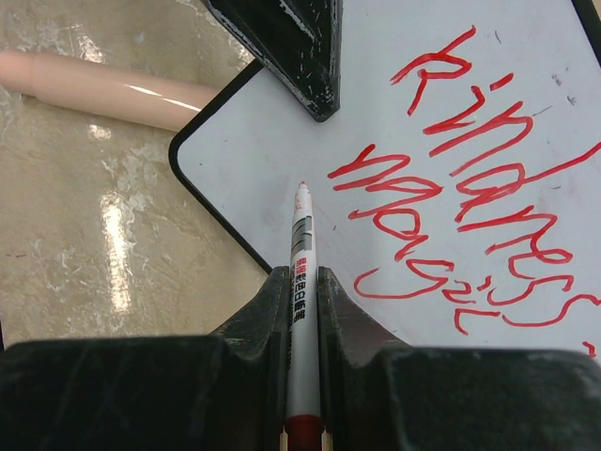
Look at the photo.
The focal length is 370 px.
What is the Euclidean distance between the surface at (133, 25) and the surface at (256, 115)?
Options: 0.016 meters | 0.142 meters | 0.069 meters | 0.033 meters
0.142 meters
The surface at (133, 25): how much farther than the surface at (457, 68)?
Options: 0.041 meters | 0.019 meters | 0.089 meters
0.089 meters
Looking at this photo, what's the depth of the surface at (146, 119)?
Options: 0.170 meters | 0.243 meters
0.243 meters
So how far away from us is the surface at (256, 115) in this picture?
Options: 0.200 meters | 0.072 meters | 0.333 meters | 0.120 meters
0.200 meters
Depth order question: does the surface at (340, 173) come after the surface at (271, 387) going away from the camera?
Options: Yes | No
Yes
Tell me the distance between the camera and the surface at (72, 301).
Options: 0.068 meters | 0.131 meters | 0.250 meters | 0.477 meters
0.250 meters
What's the distance between the surface at (457, 68) and the surface at (146, 119)?
Options: 0.191 meters | 0.700 meters | 0.366 meters
0.191 meters
How far does the surface at (340, 173) sit from the surface at (72, 301)?
Options: 0.200 meters | 0.285 meters
0.200 meters
